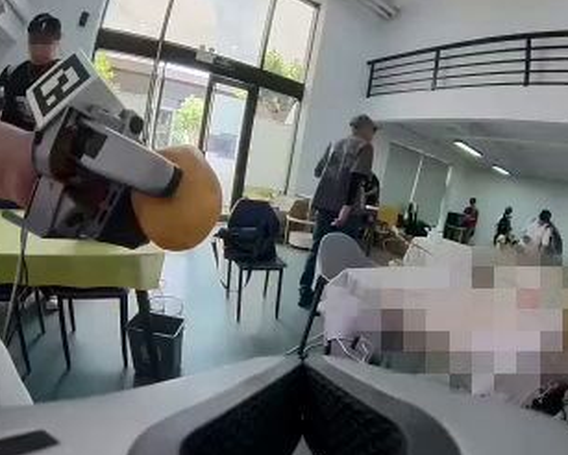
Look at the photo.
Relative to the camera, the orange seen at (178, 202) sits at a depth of 0.19m.
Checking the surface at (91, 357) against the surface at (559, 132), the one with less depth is the surface at (91, 357).
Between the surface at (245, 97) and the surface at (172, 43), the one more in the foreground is the surface at (172, 43).
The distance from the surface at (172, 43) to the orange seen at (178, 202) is 4.91m.
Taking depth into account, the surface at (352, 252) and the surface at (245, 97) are 3.95m apart.
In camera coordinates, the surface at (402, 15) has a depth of 4.60m.
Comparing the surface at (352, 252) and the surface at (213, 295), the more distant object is the surface at (213, 295).
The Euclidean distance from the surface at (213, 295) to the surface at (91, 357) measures 1.12m.
